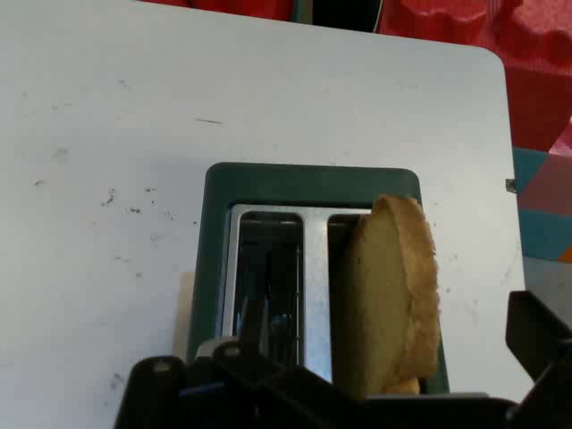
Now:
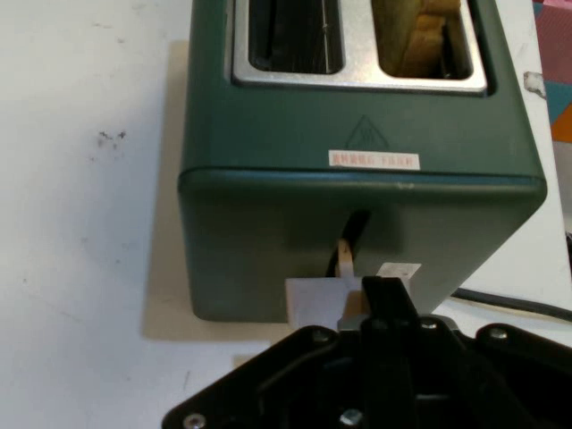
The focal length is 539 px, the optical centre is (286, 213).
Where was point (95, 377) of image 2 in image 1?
out of view
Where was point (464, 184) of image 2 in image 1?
out of view
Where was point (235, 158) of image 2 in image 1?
out of view
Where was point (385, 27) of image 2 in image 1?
[353, 368]
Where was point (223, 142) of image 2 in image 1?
out of view
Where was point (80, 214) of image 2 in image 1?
out of view
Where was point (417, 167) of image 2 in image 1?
out of view
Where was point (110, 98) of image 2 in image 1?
[125, 337]
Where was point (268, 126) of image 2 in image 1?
out of view
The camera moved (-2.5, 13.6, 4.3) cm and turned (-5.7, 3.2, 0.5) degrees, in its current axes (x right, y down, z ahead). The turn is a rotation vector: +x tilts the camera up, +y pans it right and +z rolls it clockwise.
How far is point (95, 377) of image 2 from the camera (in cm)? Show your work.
Same point in image 1: out of view, so can't triangulate
Depth ~ 29.3 cm
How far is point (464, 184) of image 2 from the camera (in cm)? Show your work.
Same point in image 1: out of view, so can't triangulate
Depth ~ 18.0 cm
